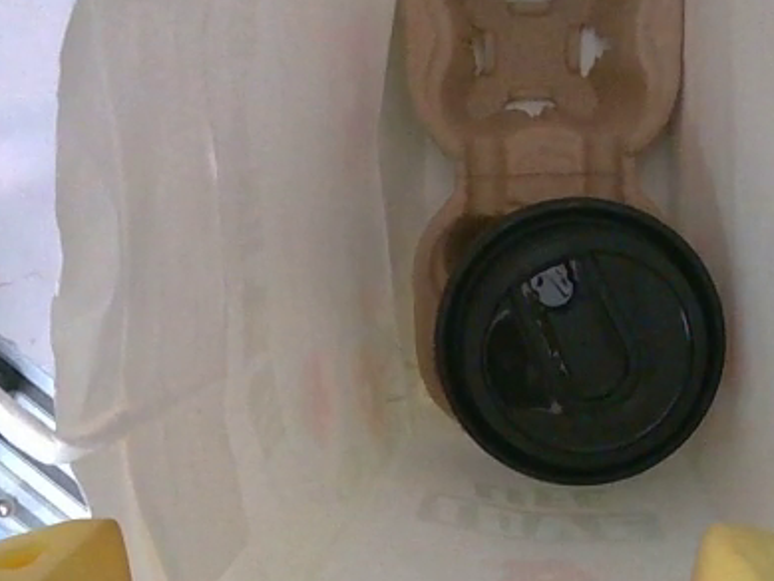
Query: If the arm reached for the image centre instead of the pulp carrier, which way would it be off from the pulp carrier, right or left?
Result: left
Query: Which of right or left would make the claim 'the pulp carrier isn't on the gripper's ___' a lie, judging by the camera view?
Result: right
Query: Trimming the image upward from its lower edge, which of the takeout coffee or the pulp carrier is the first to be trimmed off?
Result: the takeout coffee
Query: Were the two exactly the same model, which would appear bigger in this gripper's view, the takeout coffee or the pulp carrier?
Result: the takeout coffee
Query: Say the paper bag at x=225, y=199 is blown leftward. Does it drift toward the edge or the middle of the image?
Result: the edge
